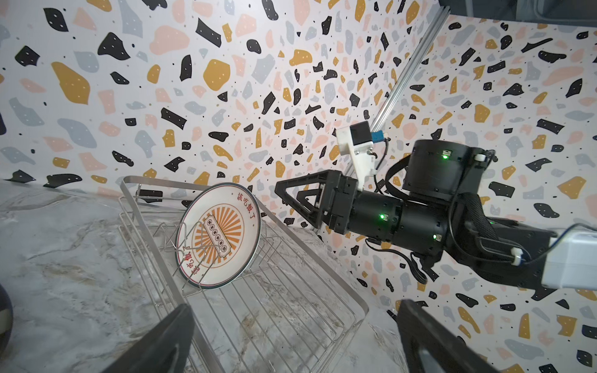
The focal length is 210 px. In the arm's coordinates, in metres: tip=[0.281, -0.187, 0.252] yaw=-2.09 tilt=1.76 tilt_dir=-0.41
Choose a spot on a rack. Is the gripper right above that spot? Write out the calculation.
Rack: pixel (280, 320)
Spot straight below the gripper: below the picture
Gap right in the picture ~ 0.101 m
Gap up in the picture ~ 0.270 m
Picture right, in the arm's axes = (cos(yaw), sin(yaw)) = (cos(-2.09), sin(-2.09)) = (-0.496, -0.868)
Picture up, in the arm's axes = (-sin(yaw), cos(yaw)) = (0.868, -0.496)
Move = gap right * picture right + gap up * picture up = 0.101 * (-0.496, -0.868) + 0.270 * (0.868, -0.496) = (0.184, -0.222) m
Target = tip + move = (0.281, -0.187) + (0.184, -0.222) = (0.465, -0.409) m
Length of the move = sqrt(0.184**2 + (-0.222)**2) = 0.288 m
Lined up (within 0.02 m)? 0.288 >= 0.02, so no
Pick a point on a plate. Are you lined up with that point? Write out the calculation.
Plate: pixel (222, 216)
Spot straight below the gripper: below the picture
Gap right in the picture ~ -0.087 m
Gap up in the picture ~ 0.299 m
Picture right, in the arm's axes = (cos(yaw), sin(yaw)) = (cos(-2.09), sin(-2.09)) = (-0.496, -0.868)
Picture up, in the arm's axes = (-sin(yaw), cos(yaw)) = (0.868, -0.496)
Move = gap right * picture right + gap up * picture up = -0.087 * (-0.496, -0.868) + 0.299 * (0.868, -0.496) = (0.303, -0.073) m
Target = tip + move = (0.281, -0.187) + (0.303, -0.073) = (0.584, -0.260) m
Length of the move = sqrt(0.303**2 + (-0.073)**2) = 0.312 m
Lined up (within 0.02 m)? 0.312 >= 0.02, so no
